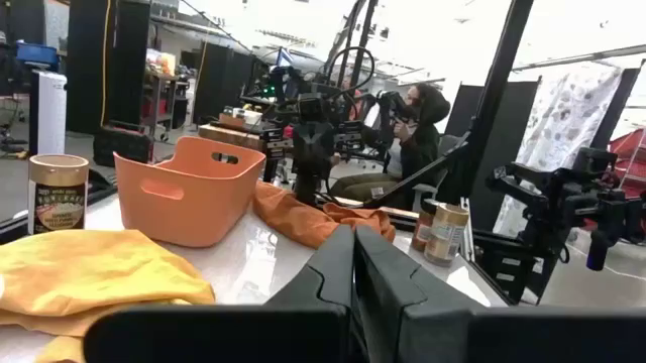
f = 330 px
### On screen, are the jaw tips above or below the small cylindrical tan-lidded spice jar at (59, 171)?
below

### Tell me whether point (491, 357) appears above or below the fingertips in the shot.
below

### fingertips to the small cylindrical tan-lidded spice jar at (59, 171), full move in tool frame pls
left 335 mm, then down 65 mm, then forward 278 mm

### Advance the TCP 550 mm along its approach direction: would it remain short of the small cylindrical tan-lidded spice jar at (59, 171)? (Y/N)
N

